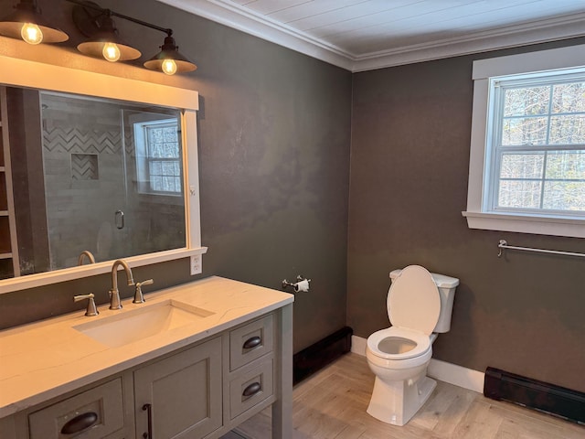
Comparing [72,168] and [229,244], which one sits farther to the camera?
[229,244]

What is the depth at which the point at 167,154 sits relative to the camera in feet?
6.82

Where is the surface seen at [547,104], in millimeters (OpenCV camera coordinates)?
(1575, -710, 2574)

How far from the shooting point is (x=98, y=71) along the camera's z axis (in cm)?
175

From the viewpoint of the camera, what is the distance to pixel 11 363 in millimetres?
1296

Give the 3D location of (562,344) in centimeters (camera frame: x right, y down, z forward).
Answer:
(165, 76, 255)

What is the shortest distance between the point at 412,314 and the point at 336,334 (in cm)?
72

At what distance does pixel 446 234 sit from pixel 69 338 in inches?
93.3

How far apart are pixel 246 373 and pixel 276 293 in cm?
39

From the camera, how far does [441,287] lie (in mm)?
2758

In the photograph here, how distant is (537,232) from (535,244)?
0.08 m

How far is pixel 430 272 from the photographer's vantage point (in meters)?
3.00

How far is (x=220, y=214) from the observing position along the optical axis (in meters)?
2.34

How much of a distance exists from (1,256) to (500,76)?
9.17 feet

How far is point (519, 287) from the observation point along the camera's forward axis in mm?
2654

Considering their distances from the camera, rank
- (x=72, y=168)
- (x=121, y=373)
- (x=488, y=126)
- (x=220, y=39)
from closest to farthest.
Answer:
(x=121, y=373), (x=72, y=168), (x=220, y=39), (x=488, y=126)

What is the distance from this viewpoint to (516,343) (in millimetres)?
2703

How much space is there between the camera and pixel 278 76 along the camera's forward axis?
2.59m

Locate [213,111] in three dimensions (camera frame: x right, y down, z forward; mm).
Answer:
(-425, -582, 2236)

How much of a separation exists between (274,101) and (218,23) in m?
0.57

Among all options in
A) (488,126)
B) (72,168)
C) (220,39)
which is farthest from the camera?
(488,126)

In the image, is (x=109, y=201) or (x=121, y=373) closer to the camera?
(x=121, y=373)
